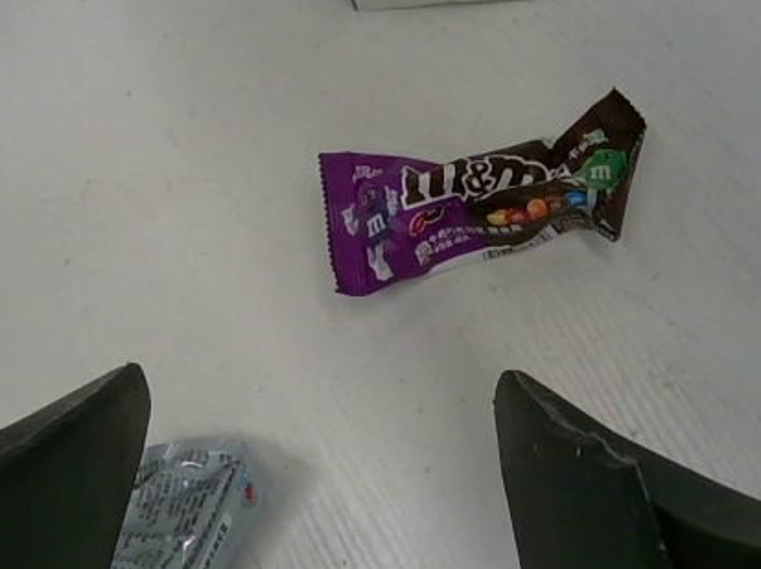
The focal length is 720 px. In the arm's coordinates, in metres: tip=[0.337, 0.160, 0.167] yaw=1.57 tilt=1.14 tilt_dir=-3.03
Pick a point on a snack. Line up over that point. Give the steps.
Snack: pixel (406, 218)
Where the gripper would land: (419, 437)
Error right in the picture ≈ 0.000 m
Error up in the picture ≈ 0.081 m
Picture right, in the arm's axes = (cos(yaw), sin(yaw)) = (cos(1.57), sin(1.57)) = (0.001, 1.000)
Picture up, in the arm's axes = (-sin(yaw), cos(yaw)) = (-1.000, 0.001)
Move = error right · picture right + error up · picture up = 0.000 · (0.001, 1.000) + 0.081 · (-1.000, 0.001) = (-0.081, 0.000) m
New position = tip + move = (0.337, 0.160) + (-0.081, 0.000) = (0.256, 0.160) m
Distance to move = √((-0.081)² + 0.000²) = 0.081 m
Lined up before moving (within 0.02 m)? 0.081 ≥ 0.02, so no
